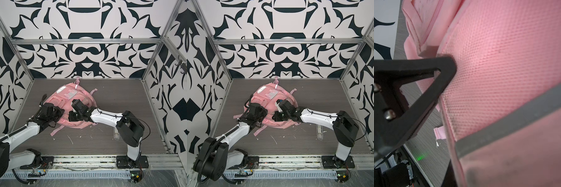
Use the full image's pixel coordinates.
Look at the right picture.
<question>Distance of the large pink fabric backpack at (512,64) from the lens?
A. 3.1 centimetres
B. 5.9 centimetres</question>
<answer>B.</answer>
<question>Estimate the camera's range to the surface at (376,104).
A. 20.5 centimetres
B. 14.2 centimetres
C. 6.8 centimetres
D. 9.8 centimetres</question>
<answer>C.</answer>
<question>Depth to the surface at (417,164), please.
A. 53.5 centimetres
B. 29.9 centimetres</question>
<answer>B.</answer>
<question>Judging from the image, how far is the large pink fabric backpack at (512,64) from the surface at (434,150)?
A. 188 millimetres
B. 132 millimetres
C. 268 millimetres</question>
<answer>C.</answer>
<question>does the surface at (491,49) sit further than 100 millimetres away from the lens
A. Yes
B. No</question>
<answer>B.</answer>
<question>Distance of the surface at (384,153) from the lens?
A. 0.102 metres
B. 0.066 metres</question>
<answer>B.</answer>
